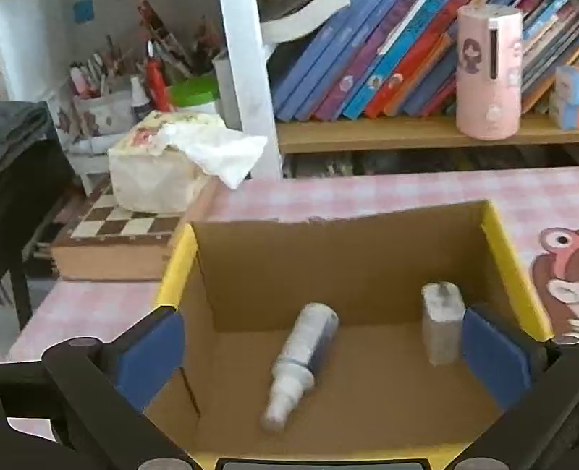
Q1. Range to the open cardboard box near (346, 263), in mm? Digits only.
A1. 429

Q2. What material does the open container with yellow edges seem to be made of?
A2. It seems to be made of cardboard.

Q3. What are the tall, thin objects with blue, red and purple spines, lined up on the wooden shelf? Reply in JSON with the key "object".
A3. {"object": "books"}

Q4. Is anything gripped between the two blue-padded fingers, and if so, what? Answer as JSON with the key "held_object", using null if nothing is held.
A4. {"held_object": null}

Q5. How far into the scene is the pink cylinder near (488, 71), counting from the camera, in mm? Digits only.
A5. 600

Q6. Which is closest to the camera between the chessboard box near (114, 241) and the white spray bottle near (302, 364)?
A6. white spray bottle

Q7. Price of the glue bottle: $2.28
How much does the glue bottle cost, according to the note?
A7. $2.28

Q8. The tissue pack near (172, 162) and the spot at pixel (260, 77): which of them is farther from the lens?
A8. spot at pixel (260, 77)

